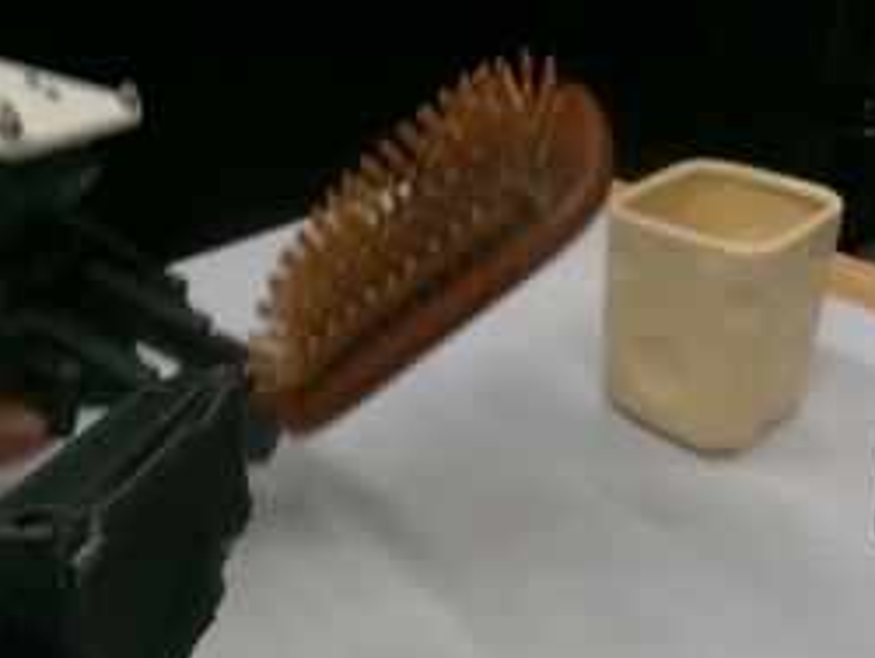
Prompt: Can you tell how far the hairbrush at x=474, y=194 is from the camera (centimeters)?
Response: Its depth is about 19.6 cm.

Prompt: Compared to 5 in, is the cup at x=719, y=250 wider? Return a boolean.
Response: false

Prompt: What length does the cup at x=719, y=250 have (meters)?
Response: Looks like 0.134 m.

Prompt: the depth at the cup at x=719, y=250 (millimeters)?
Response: 296 mm, roughly.

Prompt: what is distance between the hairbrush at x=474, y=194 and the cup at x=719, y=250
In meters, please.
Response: ~0.137 m

